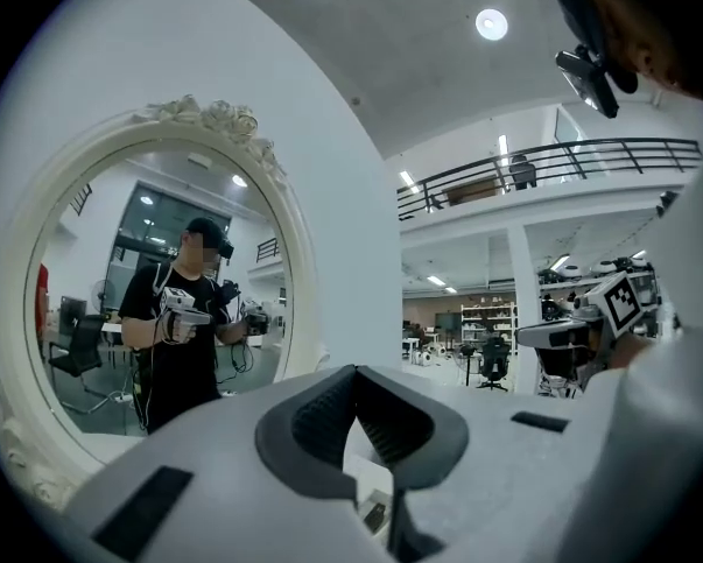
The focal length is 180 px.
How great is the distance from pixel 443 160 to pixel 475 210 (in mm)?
2783

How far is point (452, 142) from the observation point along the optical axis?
3.159 m

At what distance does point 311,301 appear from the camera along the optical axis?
360 mm

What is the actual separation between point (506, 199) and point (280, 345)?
9.675 feet

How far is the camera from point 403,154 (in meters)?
3.817

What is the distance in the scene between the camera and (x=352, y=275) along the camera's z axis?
0.514 meters

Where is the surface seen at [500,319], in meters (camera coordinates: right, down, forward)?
(4.477, 1.159, 4.280)

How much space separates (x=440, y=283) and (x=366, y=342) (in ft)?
16.002

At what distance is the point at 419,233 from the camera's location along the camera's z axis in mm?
2691

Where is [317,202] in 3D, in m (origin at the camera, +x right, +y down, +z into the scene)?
(-0.084, -0.199, 0.412)

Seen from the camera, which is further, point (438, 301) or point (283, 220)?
point (438, 301)

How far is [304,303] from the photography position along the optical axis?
1.149 ft

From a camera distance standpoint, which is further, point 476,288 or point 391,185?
point 476,288

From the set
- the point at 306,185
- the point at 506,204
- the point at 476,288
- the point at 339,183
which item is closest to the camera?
the point at 306,185

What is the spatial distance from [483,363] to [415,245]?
8.607 ft

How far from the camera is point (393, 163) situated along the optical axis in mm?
4177

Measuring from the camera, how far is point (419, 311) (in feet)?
18.229

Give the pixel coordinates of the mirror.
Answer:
(152, 290)
